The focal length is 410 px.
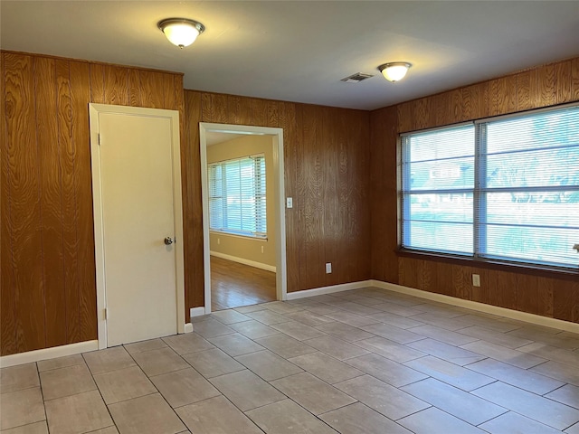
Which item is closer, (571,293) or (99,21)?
(99,21)

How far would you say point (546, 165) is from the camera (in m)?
3.88

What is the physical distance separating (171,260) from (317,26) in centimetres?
237

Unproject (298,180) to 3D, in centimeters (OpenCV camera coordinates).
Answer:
(11, -47, 525)

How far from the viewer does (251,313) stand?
4.61m

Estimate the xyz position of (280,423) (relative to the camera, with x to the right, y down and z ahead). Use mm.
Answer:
(-48, 1158, 2305)

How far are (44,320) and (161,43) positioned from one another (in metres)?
2.38

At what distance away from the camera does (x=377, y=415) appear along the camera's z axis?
238 cm

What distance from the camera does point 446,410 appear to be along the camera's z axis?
95.2 inches

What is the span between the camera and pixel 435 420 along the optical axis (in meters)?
2.31

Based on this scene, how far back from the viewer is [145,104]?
12.1 ft

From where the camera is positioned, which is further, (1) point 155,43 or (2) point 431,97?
(2) point 431,97

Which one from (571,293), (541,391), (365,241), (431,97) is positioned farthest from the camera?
(365,241)

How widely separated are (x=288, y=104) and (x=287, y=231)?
62.4 inches

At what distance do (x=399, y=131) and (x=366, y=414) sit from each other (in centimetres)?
386

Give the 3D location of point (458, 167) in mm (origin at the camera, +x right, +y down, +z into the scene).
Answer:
(1932, -565, 4711)

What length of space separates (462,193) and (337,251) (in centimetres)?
177

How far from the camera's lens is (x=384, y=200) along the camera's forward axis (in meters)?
5.64

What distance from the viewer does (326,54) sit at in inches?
133

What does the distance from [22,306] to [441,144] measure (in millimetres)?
4540

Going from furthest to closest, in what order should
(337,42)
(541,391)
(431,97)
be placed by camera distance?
(431,97), (337,42), (541,391)

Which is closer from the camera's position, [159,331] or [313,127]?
[159,331]

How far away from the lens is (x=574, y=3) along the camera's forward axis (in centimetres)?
253
